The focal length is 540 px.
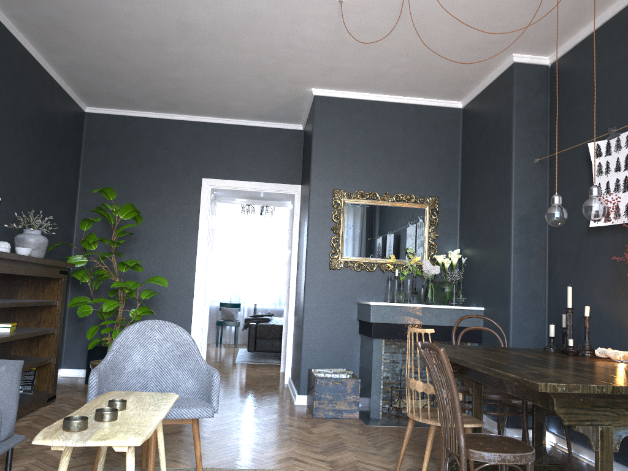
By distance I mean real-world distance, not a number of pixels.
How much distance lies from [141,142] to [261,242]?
4.82 m

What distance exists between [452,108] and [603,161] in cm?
219

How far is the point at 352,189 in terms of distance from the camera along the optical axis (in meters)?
5.27

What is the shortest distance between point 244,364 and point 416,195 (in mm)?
3716

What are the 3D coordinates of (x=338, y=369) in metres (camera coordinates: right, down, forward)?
(0.22, 1.12, 4.84)

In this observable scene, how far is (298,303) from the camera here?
571 cm

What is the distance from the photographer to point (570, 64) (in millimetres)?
4101

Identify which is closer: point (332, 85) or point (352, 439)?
point (352, 439)

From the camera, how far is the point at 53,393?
4.53 meters

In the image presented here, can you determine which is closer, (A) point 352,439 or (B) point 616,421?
(B) point 616,421

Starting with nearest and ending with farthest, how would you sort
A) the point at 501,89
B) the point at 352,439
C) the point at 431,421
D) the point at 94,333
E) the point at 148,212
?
the point at 431,421, the point at 352,439, the point at 501,89, the point at 94,333, the point at 148,212

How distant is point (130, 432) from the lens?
5.44ft

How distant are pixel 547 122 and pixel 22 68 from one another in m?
4.34

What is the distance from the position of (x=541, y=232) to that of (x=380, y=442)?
2036 millimetres

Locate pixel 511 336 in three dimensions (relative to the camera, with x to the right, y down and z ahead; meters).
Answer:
(1.51, 0.71, 4.16)

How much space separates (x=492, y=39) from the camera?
13.6 feet

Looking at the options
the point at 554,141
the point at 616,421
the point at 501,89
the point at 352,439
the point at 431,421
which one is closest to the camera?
the point at 616,421

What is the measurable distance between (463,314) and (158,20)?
11.1ft

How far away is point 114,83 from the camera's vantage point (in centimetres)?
542

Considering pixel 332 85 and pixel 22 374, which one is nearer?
pixel 22 374

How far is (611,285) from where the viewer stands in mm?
3481

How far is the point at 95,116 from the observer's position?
20.3 feet

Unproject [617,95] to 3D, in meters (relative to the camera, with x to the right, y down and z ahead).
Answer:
(1.97, -0.96, 3.53)
